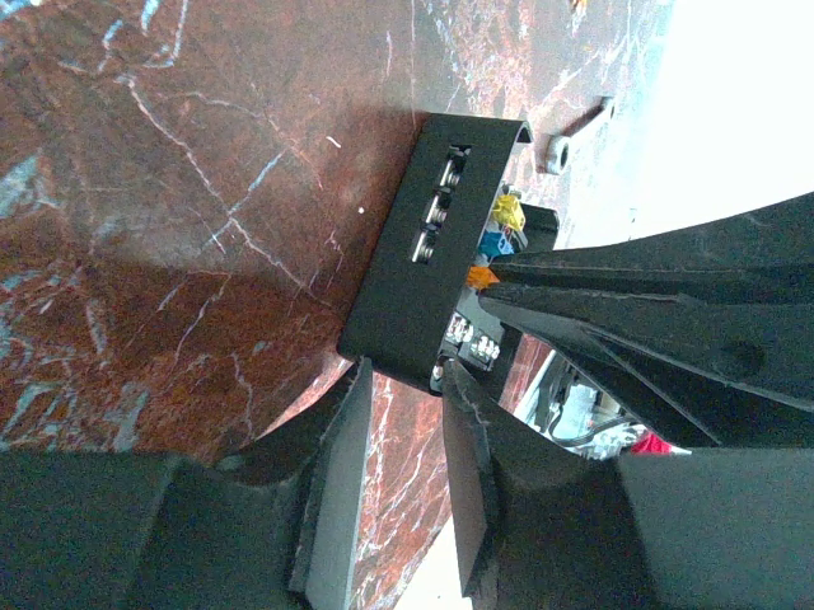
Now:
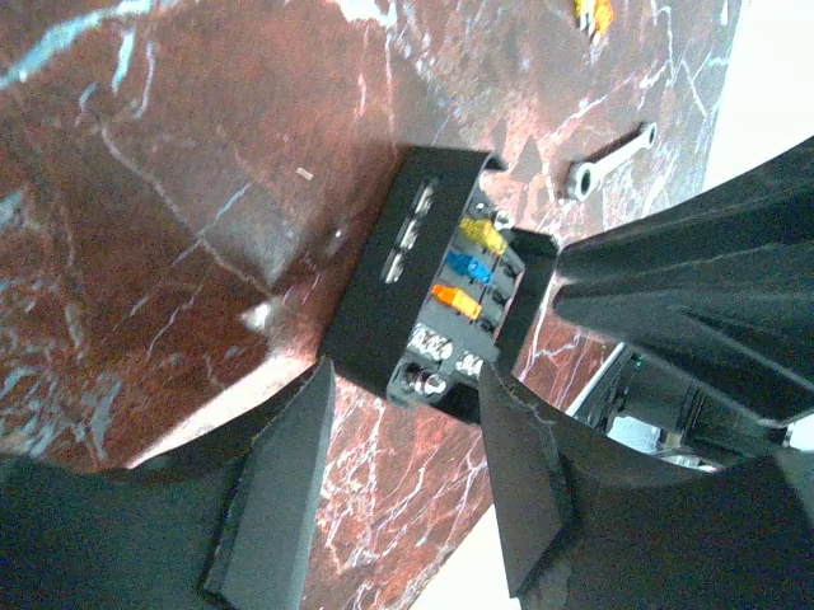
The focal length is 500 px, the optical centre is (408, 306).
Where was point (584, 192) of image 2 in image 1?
[562, 167]
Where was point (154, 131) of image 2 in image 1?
[186, 85]
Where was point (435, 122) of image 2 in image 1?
[449, 89]
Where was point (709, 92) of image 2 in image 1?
[651, 70]
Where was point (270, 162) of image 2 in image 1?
[302, 127]
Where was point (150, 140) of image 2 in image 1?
[182, 96]
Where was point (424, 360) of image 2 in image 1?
[448, 345]
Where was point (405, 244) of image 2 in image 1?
[431, 222]
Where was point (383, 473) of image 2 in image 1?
[388, 462]
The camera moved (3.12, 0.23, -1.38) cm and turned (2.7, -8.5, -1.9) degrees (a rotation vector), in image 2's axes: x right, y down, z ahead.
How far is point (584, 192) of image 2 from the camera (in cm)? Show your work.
In image 1: (562, 167)
Lens distortion: small
Without the rotation = (562, 167) rotated by (-2.7, 8.5, 1.9) degrees = (650, 191)
Shift in x = 650 - 584 = 66 px
Pixels from centre = 650 - 408 = 242 px
Depth = (focal length * move right - pixels from centre * move ahead) / shift = (500 * 3.12 - 242 * (-1.38)) / 66 = (1560 - (-333.96)) / 66 = 1893.96 / 66 = 28.7 cm
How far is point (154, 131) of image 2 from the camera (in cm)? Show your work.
In image 1: (186, 85)
Lens distortion: small
Without the rotation = (186, 85) rotated by (-2.7, 8.5, 1.9) degrees = (280, 117)
Shift in x = 280 - 154 = 126 px
Pixels from centre = 280 - 408 = -128 px
Depth = (focal length * move right - pixels from centre * move ahead) / shift = (500 * 3.12 - (-128) * (-1.38)) / 126 = (1560 - 176.64) / 126 = 1383.36 / 126 = 11.0 cm
